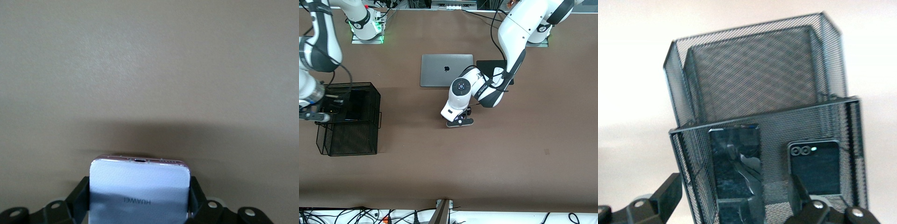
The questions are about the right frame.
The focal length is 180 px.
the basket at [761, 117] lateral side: right
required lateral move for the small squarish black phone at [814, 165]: right
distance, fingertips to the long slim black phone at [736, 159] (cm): 10.3
